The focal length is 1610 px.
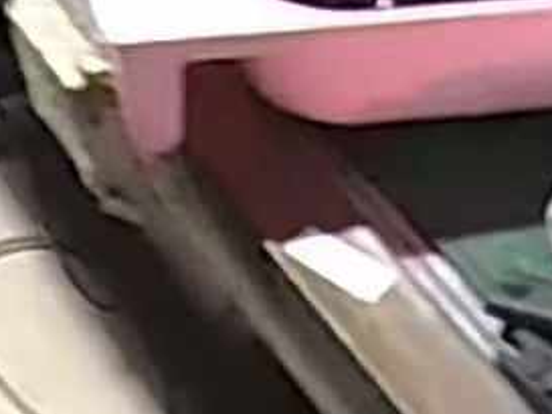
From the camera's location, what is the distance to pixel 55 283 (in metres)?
1.797

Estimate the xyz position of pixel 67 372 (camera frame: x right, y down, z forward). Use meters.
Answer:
(-0.228, 0.181, 1.774)

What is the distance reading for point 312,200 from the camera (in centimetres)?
82.1

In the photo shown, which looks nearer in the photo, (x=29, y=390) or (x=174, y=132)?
(x=174, y=132)

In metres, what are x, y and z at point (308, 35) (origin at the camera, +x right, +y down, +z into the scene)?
(0.016, -0.086, 0.804)

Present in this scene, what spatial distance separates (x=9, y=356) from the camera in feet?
5.928

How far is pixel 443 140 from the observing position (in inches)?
32.32

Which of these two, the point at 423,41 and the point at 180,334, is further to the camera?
the point at 180,334

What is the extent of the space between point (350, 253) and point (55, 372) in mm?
1073

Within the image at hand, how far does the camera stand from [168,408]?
173.5cm

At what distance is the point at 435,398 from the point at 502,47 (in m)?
0.194

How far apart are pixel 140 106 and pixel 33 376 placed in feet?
3.540

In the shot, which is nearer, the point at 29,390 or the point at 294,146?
the point at 294,146

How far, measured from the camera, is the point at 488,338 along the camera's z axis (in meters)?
0.726

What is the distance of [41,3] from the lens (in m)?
0.907

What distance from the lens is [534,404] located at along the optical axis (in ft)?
2.280

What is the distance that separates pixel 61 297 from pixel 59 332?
41mm

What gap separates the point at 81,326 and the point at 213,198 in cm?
98.4

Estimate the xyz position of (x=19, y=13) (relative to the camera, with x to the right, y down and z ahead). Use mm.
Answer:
(-145, -109, 906)

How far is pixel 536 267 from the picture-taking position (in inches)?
30.09

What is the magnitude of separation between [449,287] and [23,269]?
1117 millimetres
